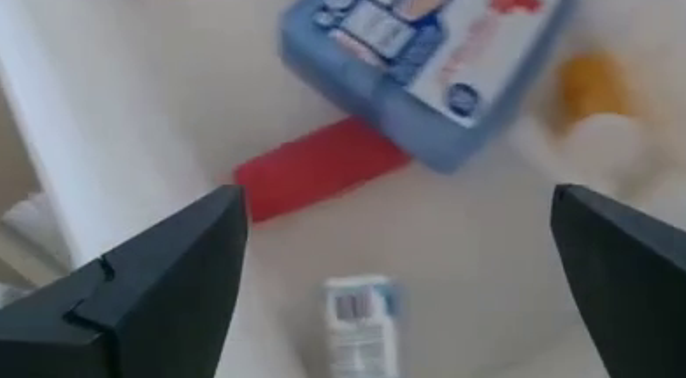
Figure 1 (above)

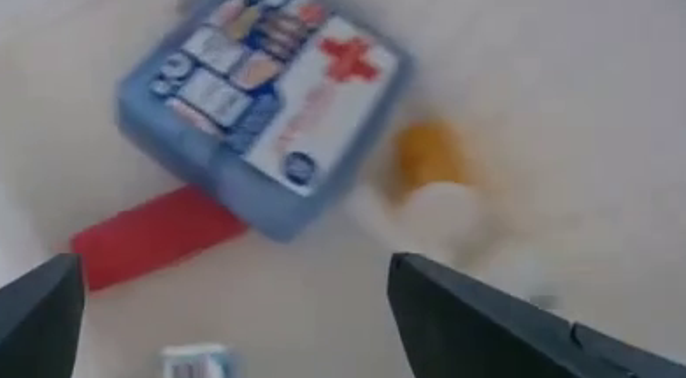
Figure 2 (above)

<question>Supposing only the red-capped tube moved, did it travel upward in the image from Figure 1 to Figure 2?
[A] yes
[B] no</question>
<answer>B</answer>
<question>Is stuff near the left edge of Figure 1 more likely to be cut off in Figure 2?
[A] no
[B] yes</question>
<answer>B</answer>
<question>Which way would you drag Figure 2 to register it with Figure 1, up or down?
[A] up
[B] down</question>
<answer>A</answer>
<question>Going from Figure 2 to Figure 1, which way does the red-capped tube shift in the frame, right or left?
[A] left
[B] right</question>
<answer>B</answer>
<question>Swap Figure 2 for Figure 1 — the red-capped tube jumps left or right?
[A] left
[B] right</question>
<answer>B</answer>
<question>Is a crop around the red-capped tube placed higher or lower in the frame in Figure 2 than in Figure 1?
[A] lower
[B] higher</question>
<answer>A</answer>
